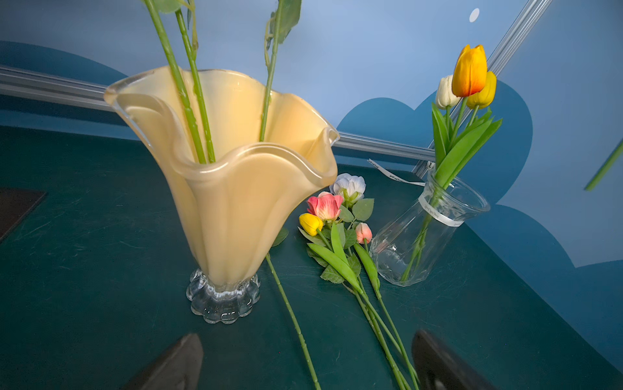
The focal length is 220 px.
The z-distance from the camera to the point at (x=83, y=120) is 37.6 centimetres.
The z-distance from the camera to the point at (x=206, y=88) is 17.3 centimetres.
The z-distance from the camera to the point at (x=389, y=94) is 58.9 centimetres.
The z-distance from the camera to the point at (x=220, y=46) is 41.1 centimetres.
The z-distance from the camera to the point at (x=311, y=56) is 46.8 centimetres.
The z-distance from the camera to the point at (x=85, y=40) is 34.9 centimetres.
